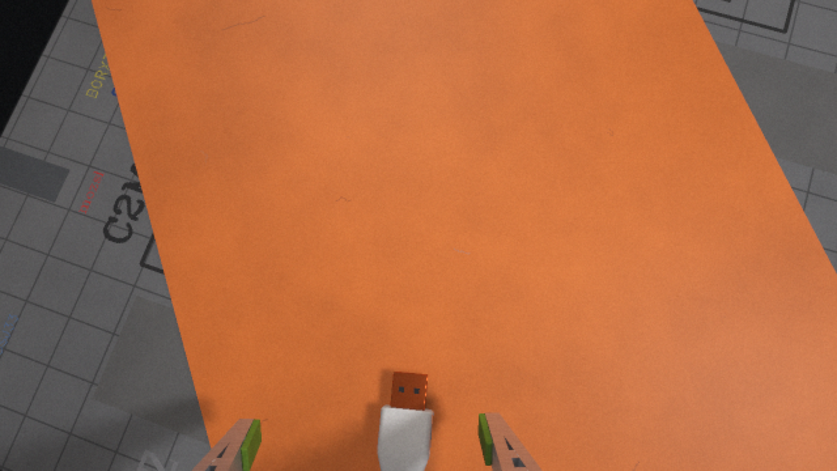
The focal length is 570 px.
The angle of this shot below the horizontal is 78 degrees.
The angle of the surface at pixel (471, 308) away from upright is 90 degrees.
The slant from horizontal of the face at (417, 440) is 0 degrees.
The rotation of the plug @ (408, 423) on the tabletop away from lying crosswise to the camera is 85 degrees.
